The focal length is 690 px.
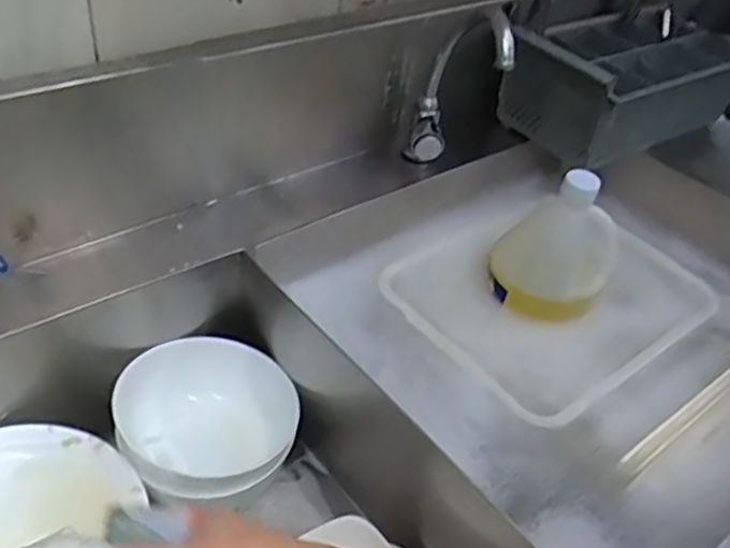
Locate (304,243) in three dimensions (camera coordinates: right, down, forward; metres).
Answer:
(-0.069, -0.035, 0.781)

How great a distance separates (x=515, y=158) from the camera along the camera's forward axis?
0.958 meters

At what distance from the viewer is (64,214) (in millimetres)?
679

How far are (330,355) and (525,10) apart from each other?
22.57 inches

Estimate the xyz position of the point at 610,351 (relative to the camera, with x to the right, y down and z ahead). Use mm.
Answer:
(283, 90, 799)

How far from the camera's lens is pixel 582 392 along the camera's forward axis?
75.9cm

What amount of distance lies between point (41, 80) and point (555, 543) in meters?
0.630

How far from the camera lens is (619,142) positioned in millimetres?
887

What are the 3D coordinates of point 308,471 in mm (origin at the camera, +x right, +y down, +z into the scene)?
(-63, 222, 772)

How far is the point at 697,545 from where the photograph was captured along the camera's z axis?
2.060 ft

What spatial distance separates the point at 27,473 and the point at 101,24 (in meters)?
0.430

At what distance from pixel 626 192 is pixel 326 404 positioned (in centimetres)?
50.6

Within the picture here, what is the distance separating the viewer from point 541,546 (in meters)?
0.638

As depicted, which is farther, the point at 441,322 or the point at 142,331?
the point at 441,322

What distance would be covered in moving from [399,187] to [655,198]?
337mm

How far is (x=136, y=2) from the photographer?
670 mm

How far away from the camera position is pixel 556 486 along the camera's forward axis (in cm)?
67.5

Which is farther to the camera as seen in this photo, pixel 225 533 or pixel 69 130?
pixel 69 130

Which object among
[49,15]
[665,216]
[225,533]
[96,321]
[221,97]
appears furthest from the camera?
[665,216]

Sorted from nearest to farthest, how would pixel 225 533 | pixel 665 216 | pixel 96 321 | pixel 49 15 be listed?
pixel 225 533 < pixel 49 15 < pixel 96 321 < pixel 665 216

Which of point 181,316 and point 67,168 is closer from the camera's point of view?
point 67,168

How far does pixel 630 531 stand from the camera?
25.40 inches

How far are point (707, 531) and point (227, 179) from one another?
615 mm
